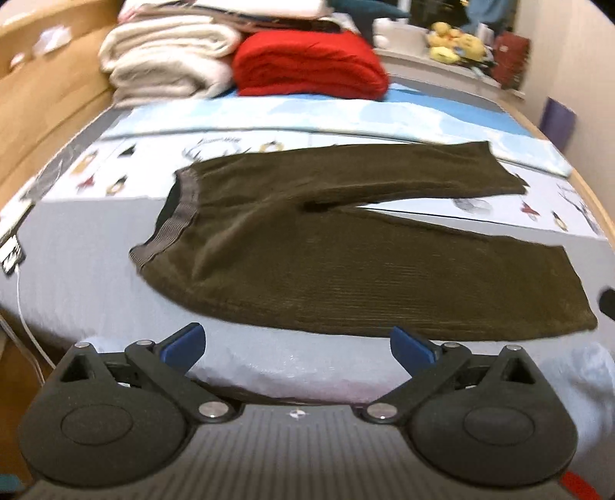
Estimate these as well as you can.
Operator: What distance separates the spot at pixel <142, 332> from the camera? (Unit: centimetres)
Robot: 35.9 cm, roughly.
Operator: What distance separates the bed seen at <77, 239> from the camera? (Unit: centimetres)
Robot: 47.6 cm, roughly.
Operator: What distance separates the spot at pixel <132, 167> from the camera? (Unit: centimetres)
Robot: 64.7 cm, roughly.
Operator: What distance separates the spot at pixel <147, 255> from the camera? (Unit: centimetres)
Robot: 39.5 cm, roughly.
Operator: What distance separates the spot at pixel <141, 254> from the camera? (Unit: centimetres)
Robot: 38.9 cm, roughly.
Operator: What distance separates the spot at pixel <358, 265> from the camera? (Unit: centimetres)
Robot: 43.5 cm, roughly.
